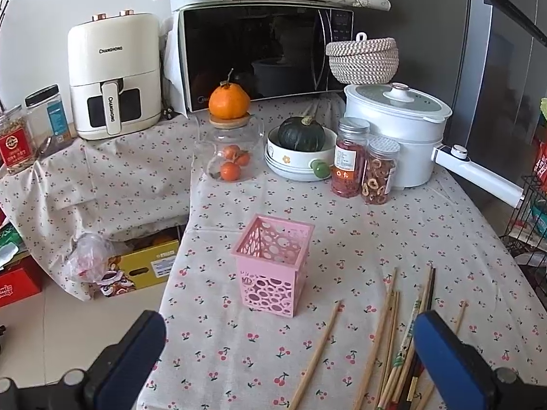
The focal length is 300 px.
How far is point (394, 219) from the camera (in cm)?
52.3
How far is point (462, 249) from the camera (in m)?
0.463
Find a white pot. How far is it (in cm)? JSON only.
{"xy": [398, 112], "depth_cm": 47.6}
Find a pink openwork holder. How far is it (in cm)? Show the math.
Position in the image: (262, 238)
Opposite edges: (259, 309), (277, 218)
Apparent span = √((277 - 259)² + (309 - 218)²) = 93 px
Real span ≈ 11.8 cm
Distance from the camera = focal length × real span / apparent span = 300 × 11.8 / 93 = 38.1 cm
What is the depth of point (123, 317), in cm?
68.5
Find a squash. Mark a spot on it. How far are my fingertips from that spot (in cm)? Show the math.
Where the fingertips would meet: at (287, 307), depth ≈ 13.1 cm
Squash: at (302, 134), depth ≈ 57.2 cm
Forward = object depth - fingertip depth = 57.2 - 13.1 = 44.1 cm
Right of the fingertips ≈ 2.9 cm
Down from the fingertips ≈ -22.5 cm
Straight-line distance = √(forward² + right² + down²) = √(44.1² + 2.9² + (-22.5)²) = 49.6 cm
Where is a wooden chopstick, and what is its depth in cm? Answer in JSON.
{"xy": [334, 312], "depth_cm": 36.9}
